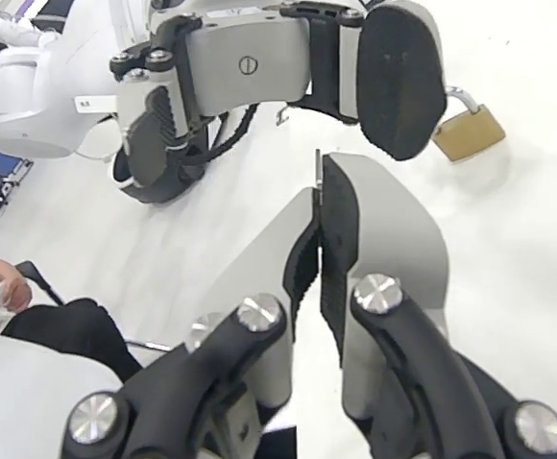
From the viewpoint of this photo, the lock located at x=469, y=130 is 313 mm away.
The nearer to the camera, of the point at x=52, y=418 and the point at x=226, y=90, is the point at x=226, y=90.
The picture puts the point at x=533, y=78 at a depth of 319 mm.
